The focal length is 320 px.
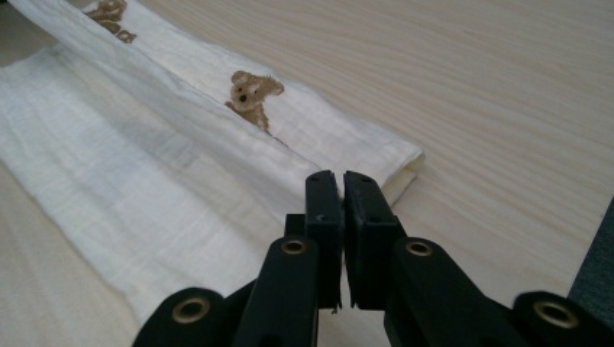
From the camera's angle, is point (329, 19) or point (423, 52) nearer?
point (423, 52)

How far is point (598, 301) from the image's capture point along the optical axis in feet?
0.436

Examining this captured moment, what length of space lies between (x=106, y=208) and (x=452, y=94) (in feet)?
0.736

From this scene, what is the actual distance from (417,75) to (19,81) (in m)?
0.299

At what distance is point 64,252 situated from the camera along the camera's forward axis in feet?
0.506

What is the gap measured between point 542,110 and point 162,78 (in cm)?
23.5

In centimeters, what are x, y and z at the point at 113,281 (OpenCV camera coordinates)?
(-9.0, 5.0, 14.5)

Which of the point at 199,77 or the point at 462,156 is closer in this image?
the point at 462,156

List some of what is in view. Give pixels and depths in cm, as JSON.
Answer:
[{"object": "white cloth", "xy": [146, 190], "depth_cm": 17.5}, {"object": "pale wooden desk", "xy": [469, 87], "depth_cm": 21.8}]

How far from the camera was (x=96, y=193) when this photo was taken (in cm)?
17.5

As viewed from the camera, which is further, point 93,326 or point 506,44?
point 506,44

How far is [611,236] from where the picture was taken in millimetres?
150

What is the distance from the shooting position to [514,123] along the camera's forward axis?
0.197 m

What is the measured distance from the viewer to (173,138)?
0.650 ft

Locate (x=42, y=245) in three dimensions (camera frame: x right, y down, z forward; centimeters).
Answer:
(-13.3, 3.6, 15.7)

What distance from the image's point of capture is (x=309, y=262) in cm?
6.5

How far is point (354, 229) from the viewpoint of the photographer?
7.8 cm

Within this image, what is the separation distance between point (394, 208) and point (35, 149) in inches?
8.69
